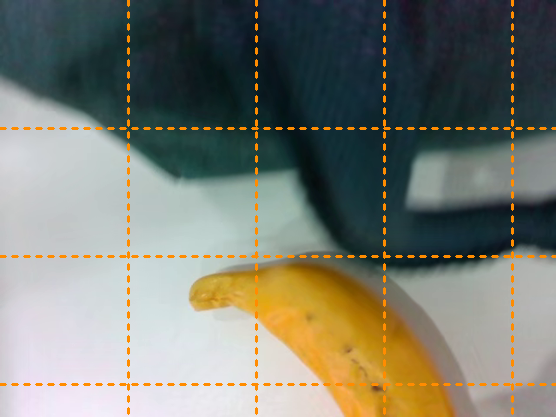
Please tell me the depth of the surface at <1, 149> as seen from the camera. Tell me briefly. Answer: The depth is 8.6 inches.
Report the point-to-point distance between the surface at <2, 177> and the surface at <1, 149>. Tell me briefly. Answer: Roughly 0.5 inches.
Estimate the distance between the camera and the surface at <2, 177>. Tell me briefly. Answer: Roughly 8.5 inches.
